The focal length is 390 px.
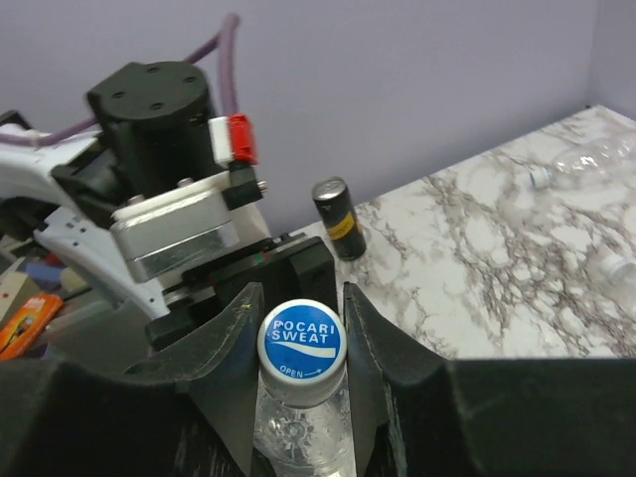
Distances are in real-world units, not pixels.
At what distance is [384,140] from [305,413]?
2.183ft

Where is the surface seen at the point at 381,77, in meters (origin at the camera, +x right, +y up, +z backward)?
(0.103, 0.279, -0.663)

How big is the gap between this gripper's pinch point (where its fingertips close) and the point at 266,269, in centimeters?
5.3

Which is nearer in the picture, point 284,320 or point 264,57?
point 284,320

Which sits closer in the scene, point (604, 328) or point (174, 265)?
point (174, 265)

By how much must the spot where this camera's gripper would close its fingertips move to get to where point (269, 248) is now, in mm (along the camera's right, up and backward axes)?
(-21, 15, -56)

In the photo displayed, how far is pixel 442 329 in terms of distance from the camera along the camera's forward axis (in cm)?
52.9

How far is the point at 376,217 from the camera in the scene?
0.733 meters

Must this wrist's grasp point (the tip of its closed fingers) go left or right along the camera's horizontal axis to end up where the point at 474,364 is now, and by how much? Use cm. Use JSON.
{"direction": "right", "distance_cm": 2.0}

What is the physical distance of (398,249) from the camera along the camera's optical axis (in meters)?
0.655

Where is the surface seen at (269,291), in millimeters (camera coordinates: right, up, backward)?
(-27, -27, -206)

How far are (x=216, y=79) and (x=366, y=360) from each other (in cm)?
61.4

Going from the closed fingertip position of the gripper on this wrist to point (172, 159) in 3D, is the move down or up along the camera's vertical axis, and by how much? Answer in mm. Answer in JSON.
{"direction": "up", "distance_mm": 63}

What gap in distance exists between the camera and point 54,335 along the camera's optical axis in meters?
0.799

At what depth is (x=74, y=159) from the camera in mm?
295

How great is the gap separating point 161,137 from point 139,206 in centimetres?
6.9

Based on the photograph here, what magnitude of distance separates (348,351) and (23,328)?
951mm

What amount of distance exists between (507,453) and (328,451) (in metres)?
0.124

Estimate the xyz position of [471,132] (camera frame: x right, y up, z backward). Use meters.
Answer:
(0.299, 0.214, -0.770)

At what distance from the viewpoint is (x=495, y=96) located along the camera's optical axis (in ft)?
2.407

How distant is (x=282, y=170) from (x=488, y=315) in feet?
1.412

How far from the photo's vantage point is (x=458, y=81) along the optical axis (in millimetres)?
700

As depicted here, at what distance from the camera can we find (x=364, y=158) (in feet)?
2.473

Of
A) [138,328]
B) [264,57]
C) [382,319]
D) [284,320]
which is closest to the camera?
[382,319]

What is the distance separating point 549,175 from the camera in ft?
2.030

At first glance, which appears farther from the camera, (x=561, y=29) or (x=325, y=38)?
(x=561, y=29)

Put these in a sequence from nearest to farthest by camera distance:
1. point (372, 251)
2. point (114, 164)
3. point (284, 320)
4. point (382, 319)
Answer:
point (382, 319), point (284, 320), point (114, 164), point (372, 251)
